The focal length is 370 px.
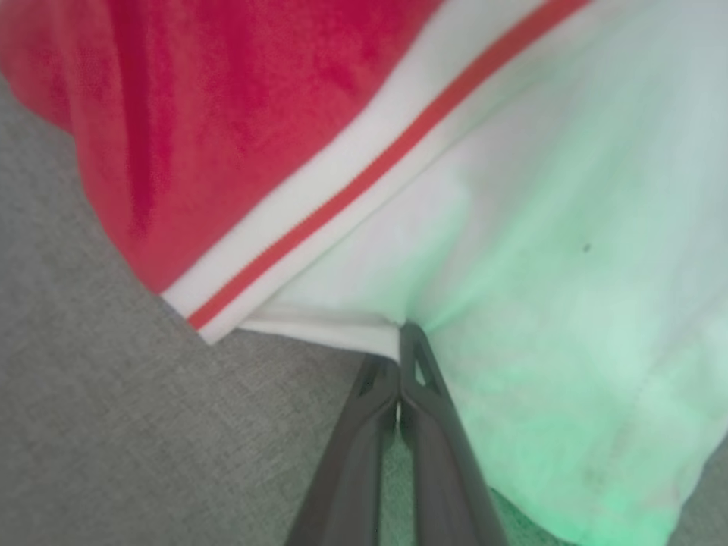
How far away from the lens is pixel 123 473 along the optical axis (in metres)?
0.10

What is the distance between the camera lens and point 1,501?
103 millimetres

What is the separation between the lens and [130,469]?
102 millimetres

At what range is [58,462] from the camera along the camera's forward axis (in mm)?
103
